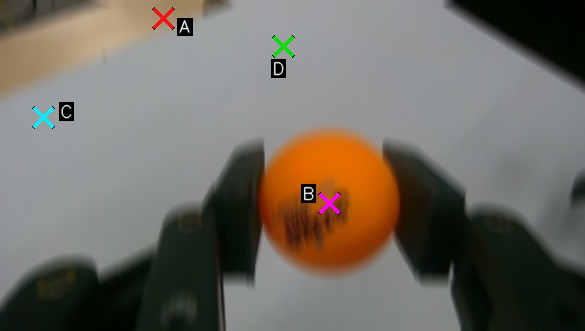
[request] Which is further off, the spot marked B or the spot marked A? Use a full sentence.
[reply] Between the spot marked B and the spot marked A, the greater distance from the camera belongs to the spot marked A.
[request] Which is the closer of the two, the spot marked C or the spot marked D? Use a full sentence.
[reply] In this photo, of the spot marked C and the spot marked D, the one closer to the camera is the spot marked C.
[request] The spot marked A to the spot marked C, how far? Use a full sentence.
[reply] Going straight from the spot marked A to the spot marked C covers 0.178 metres.
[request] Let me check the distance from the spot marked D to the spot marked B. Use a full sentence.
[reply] The distance separating the spot marked D and the spot marked B is roughly 0.277 metres.
